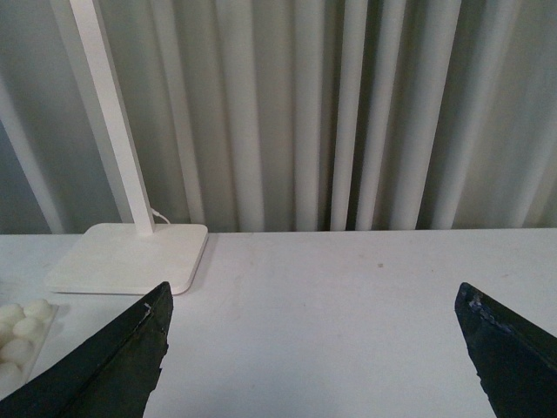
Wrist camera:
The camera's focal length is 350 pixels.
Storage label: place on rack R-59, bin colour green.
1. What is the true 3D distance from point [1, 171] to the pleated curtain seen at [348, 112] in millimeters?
621 mm
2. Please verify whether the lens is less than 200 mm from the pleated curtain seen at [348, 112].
Nope
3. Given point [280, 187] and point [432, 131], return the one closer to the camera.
Point [432, 131]
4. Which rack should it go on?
Rack R-59
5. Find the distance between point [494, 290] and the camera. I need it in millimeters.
471 mm
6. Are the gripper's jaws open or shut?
The jaws are open.
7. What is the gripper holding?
The gripper isn't holding anything.
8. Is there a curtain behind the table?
Yes, there is.
